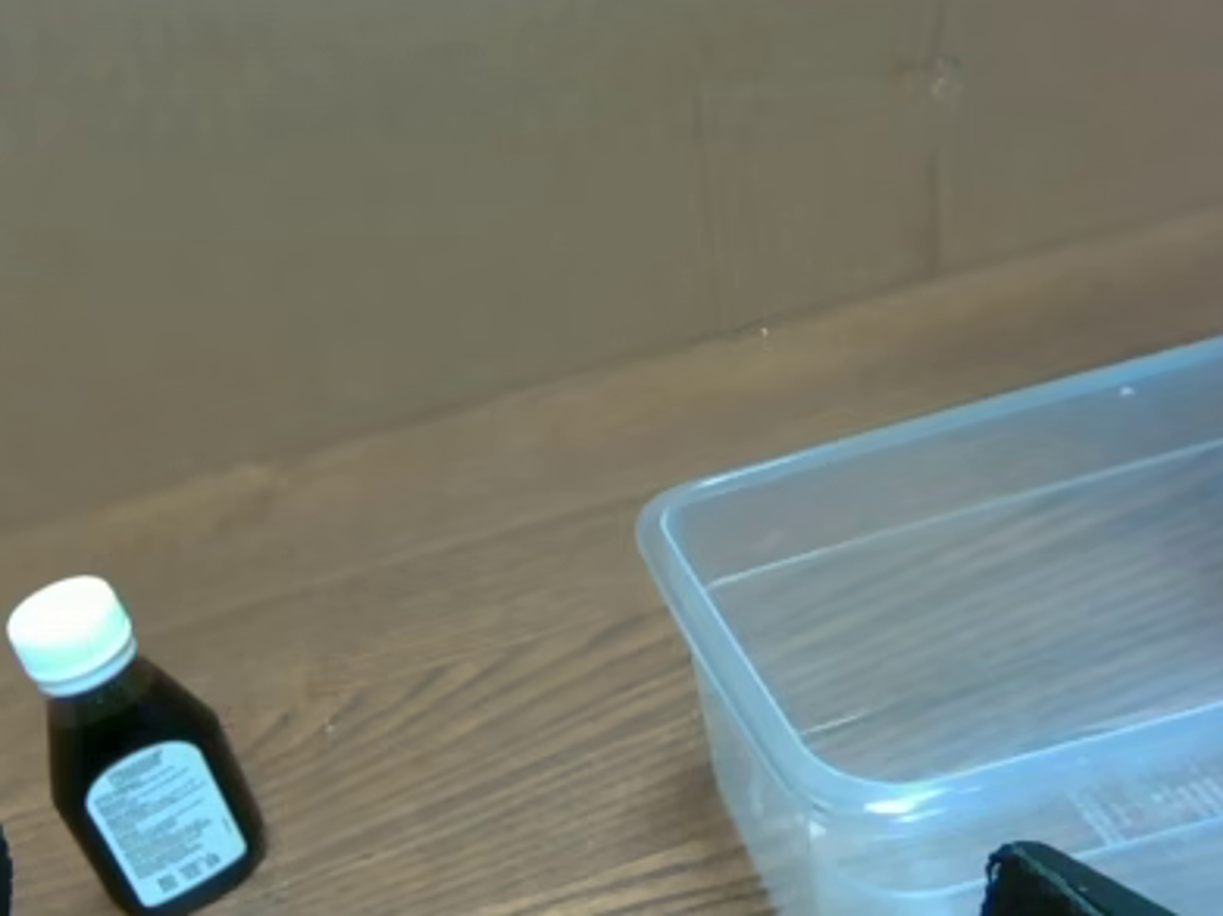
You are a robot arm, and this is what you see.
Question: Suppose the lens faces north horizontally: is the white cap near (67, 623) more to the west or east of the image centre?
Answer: west

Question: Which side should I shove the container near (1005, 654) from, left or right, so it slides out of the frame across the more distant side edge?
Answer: right

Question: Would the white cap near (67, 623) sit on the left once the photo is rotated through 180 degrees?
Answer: no

